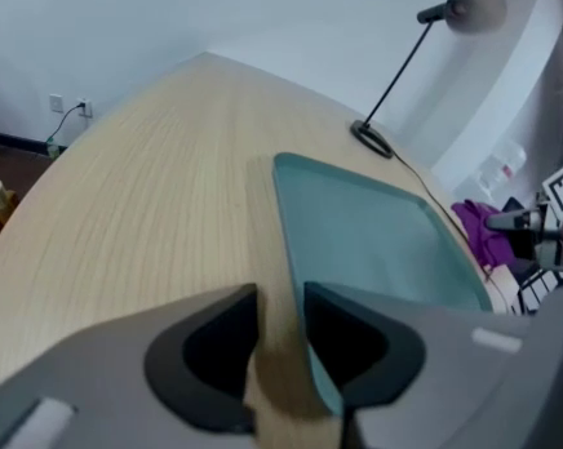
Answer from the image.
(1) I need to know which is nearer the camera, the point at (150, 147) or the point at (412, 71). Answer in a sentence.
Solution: The point at (150, 147) is in front.
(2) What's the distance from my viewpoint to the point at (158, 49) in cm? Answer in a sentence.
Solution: The point at (158, 49) sits about 44.2 cm away.
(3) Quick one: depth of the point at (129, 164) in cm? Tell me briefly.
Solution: 11.9 cm from the camera.
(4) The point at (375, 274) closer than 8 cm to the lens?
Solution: No
